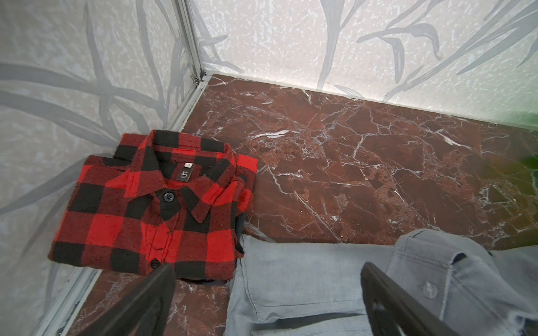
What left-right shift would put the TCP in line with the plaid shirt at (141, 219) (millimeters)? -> 166 left
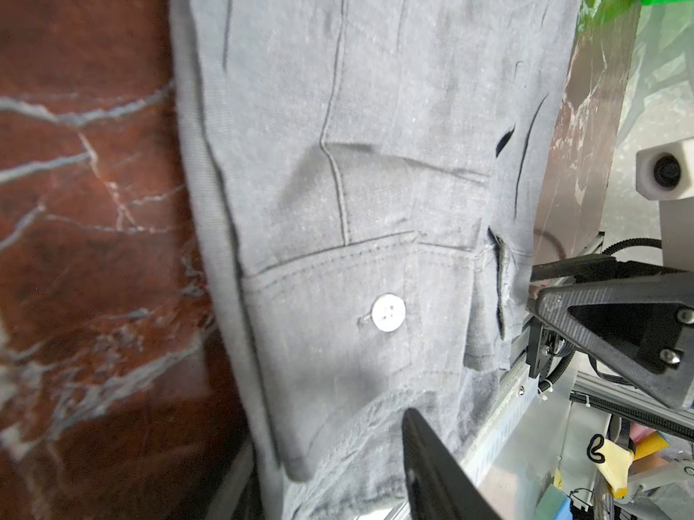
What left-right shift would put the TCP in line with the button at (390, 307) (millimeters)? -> 21 right
